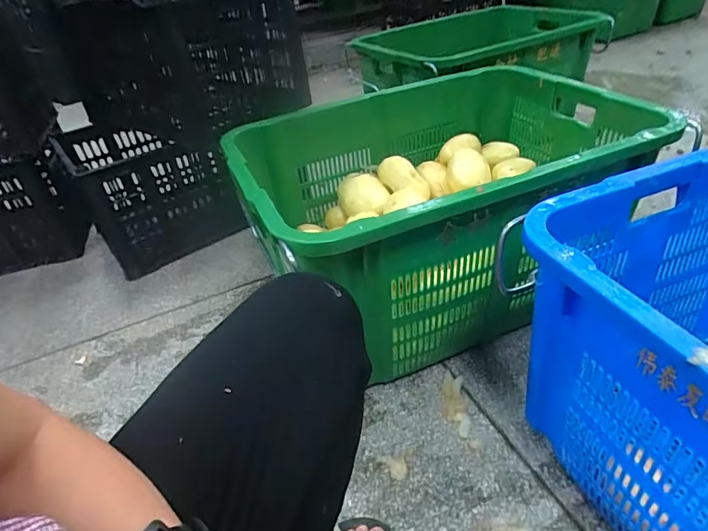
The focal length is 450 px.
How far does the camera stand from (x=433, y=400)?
0.749 m

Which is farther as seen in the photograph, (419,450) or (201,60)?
(201,60)

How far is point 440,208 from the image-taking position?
0.549 meters

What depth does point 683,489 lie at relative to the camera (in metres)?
0.405

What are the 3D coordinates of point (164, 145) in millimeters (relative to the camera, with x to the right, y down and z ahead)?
(-486, -306, 1148)

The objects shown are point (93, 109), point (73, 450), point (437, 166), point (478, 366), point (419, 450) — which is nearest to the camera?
point (73, 450)

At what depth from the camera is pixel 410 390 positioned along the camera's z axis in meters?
0.767

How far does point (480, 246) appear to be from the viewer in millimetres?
631

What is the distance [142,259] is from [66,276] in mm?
177

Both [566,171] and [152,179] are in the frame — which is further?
[152,179]

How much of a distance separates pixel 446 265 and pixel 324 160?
0.409 meters

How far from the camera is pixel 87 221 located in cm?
109.3

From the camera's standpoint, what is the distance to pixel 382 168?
0.921 m

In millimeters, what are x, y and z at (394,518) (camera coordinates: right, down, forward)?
(55, 346, 612)

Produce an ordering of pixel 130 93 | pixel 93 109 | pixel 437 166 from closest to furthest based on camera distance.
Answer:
pixel 437 166
pixel 130 93
pixel 93 109

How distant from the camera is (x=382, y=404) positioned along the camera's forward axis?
75.5 cm

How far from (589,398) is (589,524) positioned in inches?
8.14

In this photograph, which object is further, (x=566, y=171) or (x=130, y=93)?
(x=130, y=93)

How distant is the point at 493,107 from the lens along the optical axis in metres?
1.009

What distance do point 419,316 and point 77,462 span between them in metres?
0.483

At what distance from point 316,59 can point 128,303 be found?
140.1 cm

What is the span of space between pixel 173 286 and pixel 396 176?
578 millimetres

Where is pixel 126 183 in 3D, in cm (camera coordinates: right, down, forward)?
(-54.6, -19.8, 107.9)
